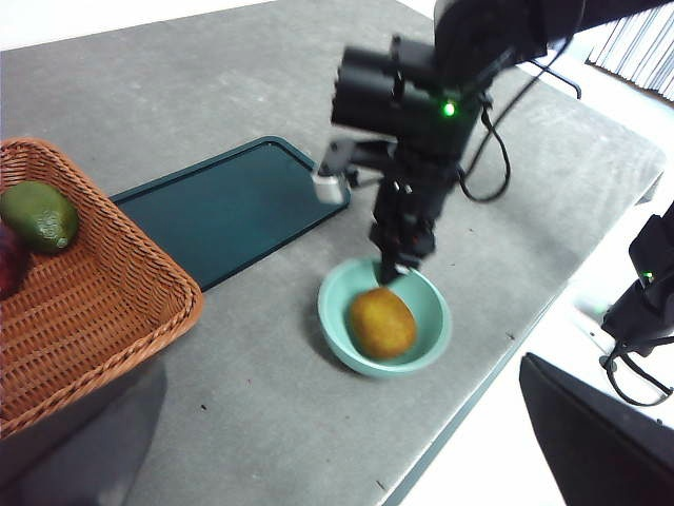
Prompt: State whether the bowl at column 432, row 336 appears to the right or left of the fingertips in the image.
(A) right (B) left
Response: A

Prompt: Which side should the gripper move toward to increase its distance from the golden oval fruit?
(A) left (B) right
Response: A

